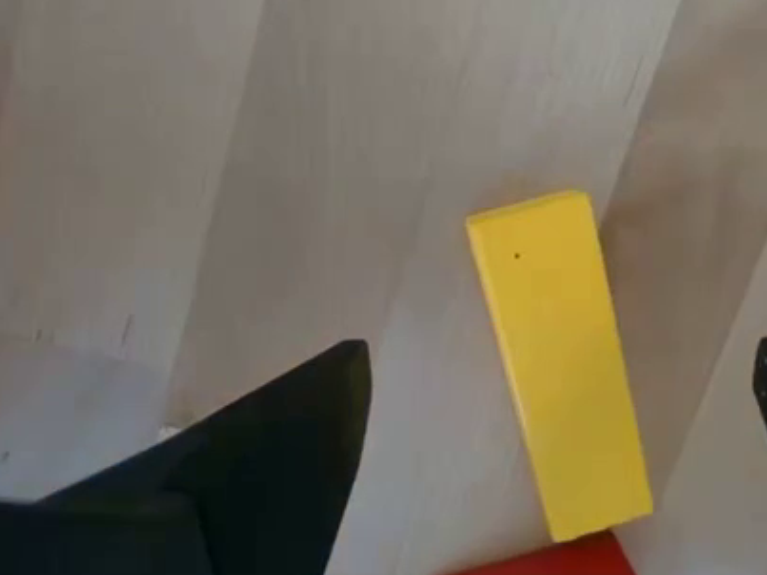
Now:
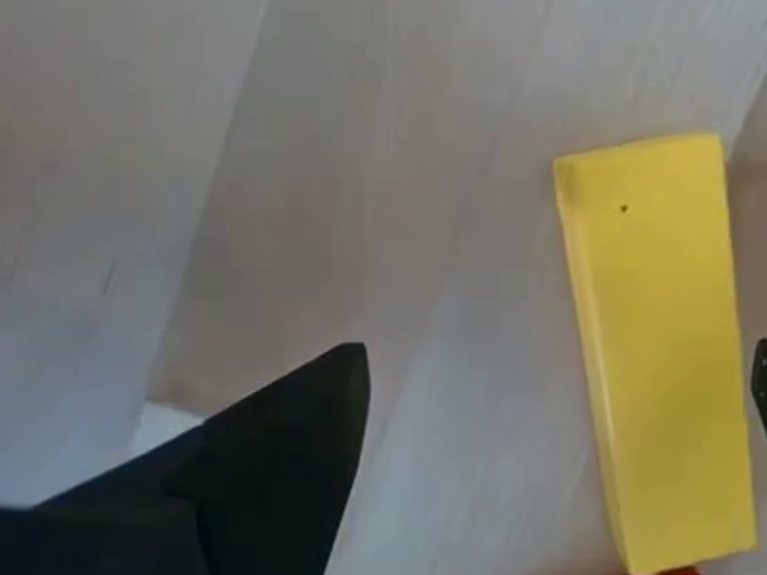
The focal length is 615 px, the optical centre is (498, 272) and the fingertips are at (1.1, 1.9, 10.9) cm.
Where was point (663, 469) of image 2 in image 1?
[570, 453]
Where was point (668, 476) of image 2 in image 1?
[576, 458]
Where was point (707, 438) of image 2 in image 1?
[603, 427]
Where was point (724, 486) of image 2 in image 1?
[621, 464]
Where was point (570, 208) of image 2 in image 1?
[478, 254]
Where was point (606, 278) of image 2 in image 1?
[509, 309]
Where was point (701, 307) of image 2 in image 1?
[587, 327]
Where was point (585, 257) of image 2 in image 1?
[492, 293]
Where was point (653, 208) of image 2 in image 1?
[540, 254]
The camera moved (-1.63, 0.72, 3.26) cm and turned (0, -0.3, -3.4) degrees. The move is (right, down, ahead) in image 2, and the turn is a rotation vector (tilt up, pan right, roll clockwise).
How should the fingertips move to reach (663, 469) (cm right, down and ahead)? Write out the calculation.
In image 1: (570, 453)
Lens distortion: small
Corrected for the turn = (570, 453) rotated by (0, 0.3, 3.4) degrees = (562, 457)
Parallax in x = 562 − 663 = -101 px
Pixels from centre = 562 − 498 = 64 px
Depth = (focal length × move right − pixels from centre × move ahead) ÷ parallax = (615 × (-1.63) − 64 × 3.26) ÷ (-101) = (-1002.45 − 208.64) ÷ (-101) = -1211.09 ÷ (-101) = 12.0 cm
Right of the camera = (x − centre x) × depth ÷ focal length = (663 − 498) × 12.0 ÷ 615 = 3.2 cm
Down from the camera = (y − centre y) × depth ÷ focal length = (469 − 272) × 12.0 ÷ 615 = 3.8 cm
Offset = (right, down, depth) − fingertips = (3.2, 3.8, 12.0) − (1.1, 1.9, 10.9) = (2.1, 1.9, 1.1) cm
Between the fingers? no
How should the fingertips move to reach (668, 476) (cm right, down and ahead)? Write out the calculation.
In image 1: (576, 458)
Lens distortion: small
Corrected for the turn = (576, 458) rotated by (0, 0.3, 3.4) degrees = (568, 463)
Parallax in x = 568 − 668 = -100 px
Pixels from centre = 568 − 498 = 70 px
Depth = (focal length × move right − pixels from centre × move ahead) ÷ parallax = (615 × (-1.63) − 70 × 3.26) ÷ (-100) = (-1002.45 − 228.2) ÷ (-100) = -1230.65 ÷ (-100) = 12.3 cm
Right of the camera = (x − centre x) × depth ÷ focal length = (668 − 498) × 12.3 ÷ 615 = 3.4 cm
Down from the camera = (y − centre y) × depth ÷ focal length = (476 − 272) × 12.3 ÷ 615 = 4.1 cm
Offset = (right, down, depth) − fingertips = (3.4, 4.1, 12.3) − (1.1, 1.9, 10.9) = (2.3, 2.2, 1.4) cm
Between the fingers? no
